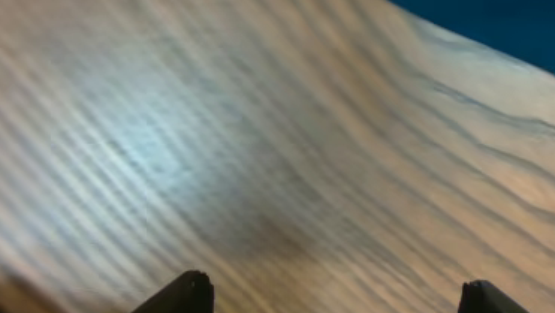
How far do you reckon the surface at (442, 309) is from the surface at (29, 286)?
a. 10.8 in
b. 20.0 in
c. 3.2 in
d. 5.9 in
d. 5.9 in
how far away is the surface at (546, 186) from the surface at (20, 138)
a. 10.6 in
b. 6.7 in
b. 6.7 in
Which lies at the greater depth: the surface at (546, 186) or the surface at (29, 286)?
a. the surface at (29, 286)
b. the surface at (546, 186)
a. the surface at (29, 286)
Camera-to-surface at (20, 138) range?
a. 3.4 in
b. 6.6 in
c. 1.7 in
b. 6.6 in
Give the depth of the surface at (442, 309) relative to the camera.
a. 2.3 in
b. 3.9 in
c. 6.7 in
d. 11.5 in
c. 6.7 in
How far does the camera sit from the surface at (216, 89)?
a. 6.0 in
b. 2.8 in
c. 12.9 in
a. 6.0 in
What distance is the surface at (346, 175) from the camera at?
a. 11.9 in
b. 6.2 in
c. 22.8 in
b. 6.2 in
